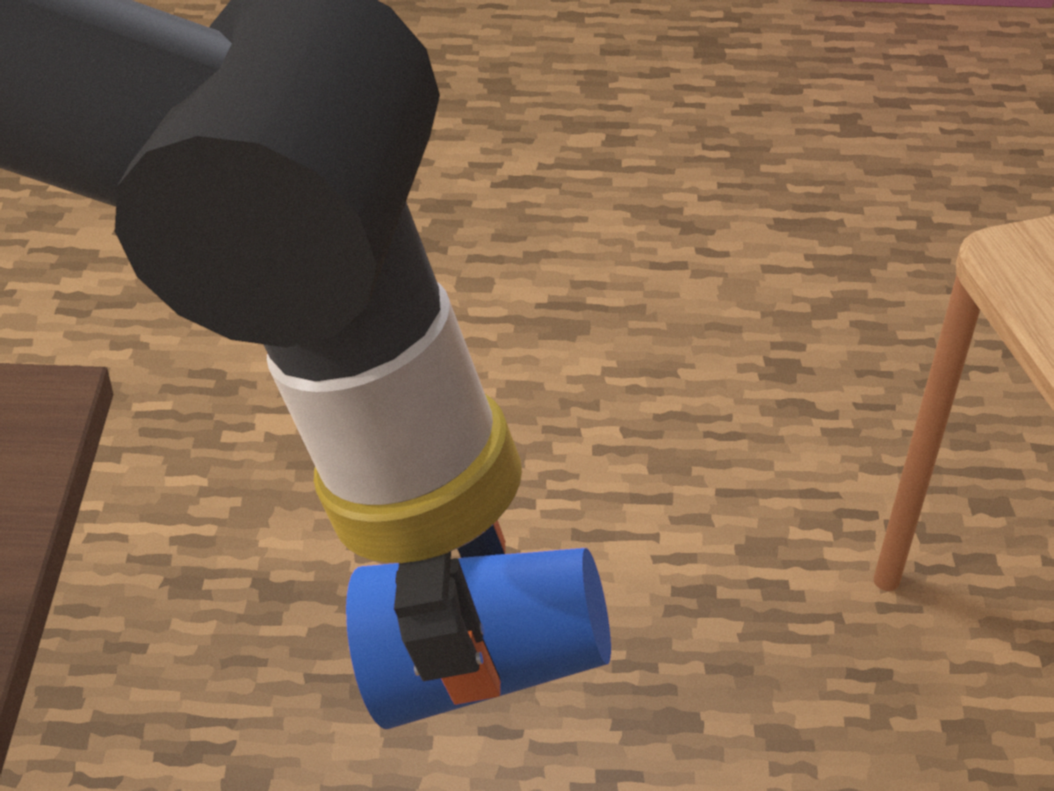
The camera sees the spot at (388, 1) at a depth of 98.2 inches.
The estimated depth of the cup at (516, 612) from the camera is 25.9 inches.
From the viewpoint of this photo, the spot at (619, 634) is 65.6 inches away.
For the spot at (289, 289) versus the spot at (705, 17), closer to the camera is the spot at (289, 289).
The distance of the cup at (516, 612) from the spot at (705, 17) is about 77.2 inches.
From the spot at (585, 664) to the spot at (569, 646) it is 0.5 inches.
